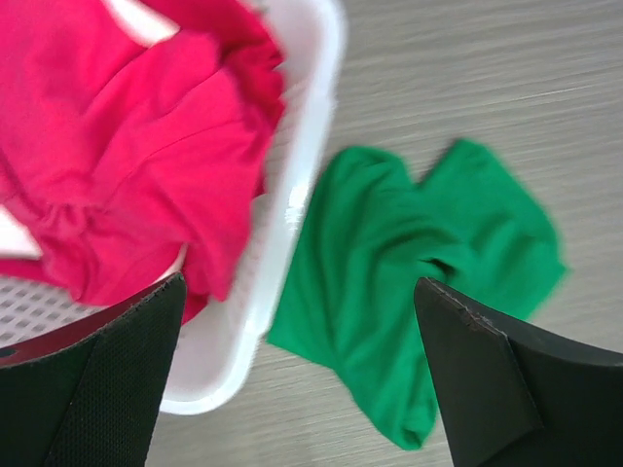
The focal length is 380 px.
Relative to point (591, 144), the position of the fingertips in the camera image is lower.
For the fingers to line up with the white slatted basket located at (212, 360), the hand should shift 5.9 cm left.
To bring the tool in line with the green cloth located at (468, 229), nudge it right.
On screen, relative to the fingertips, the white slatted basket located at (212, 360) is lower.
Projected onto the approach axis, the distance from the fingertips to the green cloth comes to 12.4 cm.
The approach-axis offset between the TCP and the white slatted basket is 1.2 cm.
